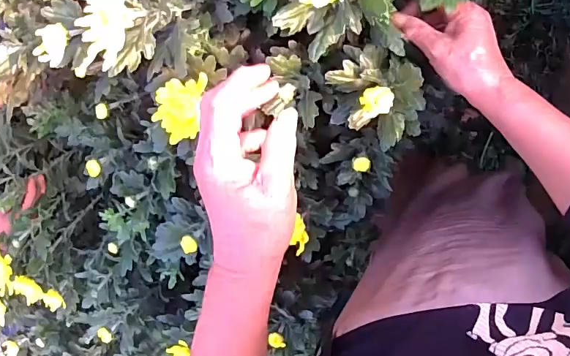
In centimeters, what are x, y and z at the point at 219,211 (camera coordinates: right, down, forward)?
(-4.5, 2.2, 30.9)

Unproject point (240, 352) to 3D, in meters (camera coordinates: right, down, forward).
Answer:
(-0.037, 0.125, 0.313)

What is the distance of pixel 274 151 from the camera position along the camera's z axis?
0.322 m

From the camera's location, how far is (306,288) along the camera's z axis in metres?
0.687

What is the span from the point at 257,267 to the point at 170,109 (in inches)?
7.82

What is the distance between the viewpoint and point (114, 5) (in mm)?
354

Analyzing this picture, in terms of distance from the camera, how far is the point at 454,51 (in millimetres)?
382

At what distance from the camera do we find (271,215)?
313mm

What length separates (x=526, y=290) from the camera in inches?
13.26

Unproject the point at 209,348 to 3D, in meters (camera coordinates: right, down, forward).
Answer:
(-0.060, 0.122, 0.313)

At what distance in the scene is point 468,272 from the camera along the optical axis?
386 millimetres

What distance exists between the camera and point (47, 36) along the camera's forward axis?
1.292ft

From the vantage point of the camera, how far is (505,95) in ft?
1.182
